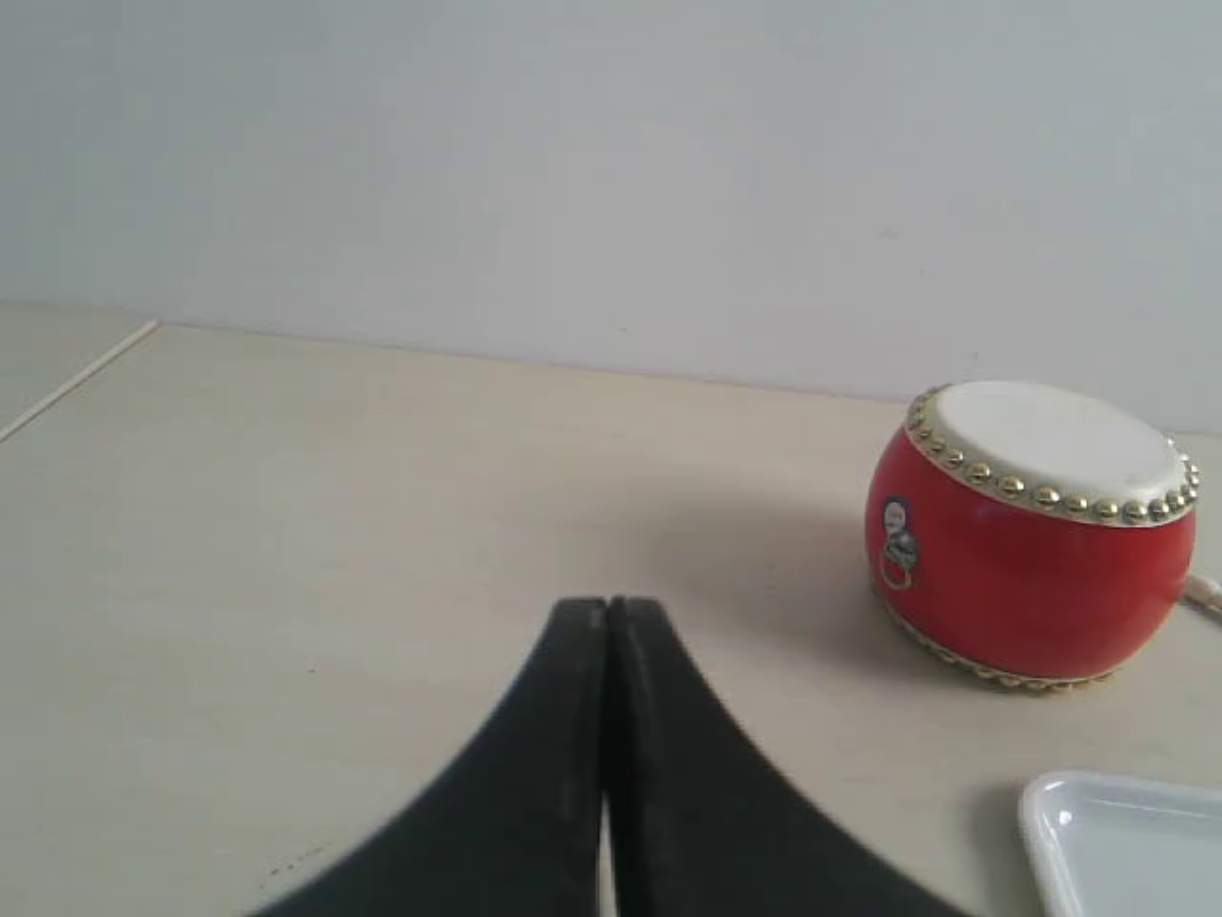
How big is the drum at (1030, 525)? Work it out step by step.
Real size ≈ 14.6 cm
Endpoints: (980, 677), (1074, 394)
Size in pixels = √((1074 − 980)² + (677 − 394)²) = 298 px
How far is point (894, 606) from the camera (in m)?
0.452
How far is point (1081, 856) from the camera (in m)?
0.351
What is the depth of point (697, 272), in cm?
67.9
